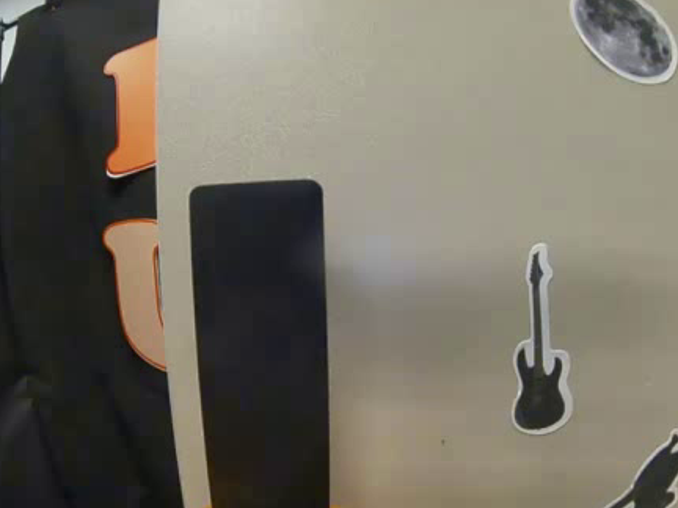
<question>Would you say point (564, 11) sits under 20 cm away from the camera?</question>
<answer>yes</answer>
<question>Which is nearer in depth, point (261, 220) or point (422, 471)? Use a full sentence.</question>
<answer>Between point (261, 220) and point (422, 471), the one more in the foreground is point (261, 220).</answer>
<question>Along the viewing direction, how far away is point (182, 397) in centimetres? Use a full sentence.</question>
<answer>The distance between the camera and point (182, 397) comes out to 14.3 cm.</answer>
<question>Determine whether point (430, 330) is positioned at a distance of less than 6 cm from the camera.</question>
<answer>no</answer>
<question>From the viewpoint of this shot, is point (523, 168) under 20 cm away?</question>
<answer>yes</answer>
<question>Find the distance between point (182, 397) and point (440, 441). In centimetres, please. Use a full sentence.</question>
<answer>A straight line from point (182, 397) to point (440, 441) would be 8.0 cm long.</answer>
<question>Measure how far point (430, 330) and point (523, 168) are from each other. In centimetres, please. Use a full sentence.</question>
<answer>The distance from point (430, 330) to point (523, 168) is 5.8 cm.</answer>
